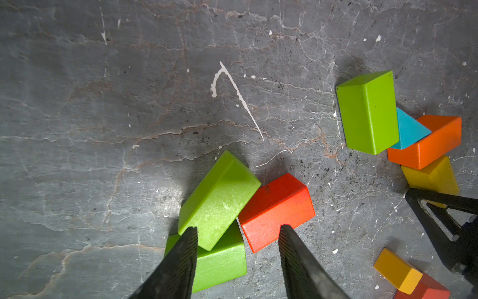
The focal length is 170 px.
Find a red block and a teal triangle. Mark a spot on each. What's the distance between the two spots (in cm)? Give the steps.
Red block: at (279, 204), depth ≈ 13.0 cm
Teal triangle: at (412, 131), depth ≈ 15.1 cm
Offset across the image ≈ 13.7 cm
Depth offset = 15.1 - 13.0 = 2.1 cm
Total distance = √(offset across the image² + depth offset²) = √(13.7² + 2.1²) = 13.9 cm
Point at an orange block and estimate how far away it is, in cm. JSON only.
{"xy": [429, 148], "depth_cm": 16.2}
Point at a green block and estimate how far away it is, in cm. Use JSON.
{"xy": [366, 95], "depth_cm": 13.1}
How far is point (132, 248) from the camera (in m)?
0.137
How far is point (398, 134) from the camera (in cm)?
14.7
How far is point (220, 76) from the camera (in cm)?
12.9
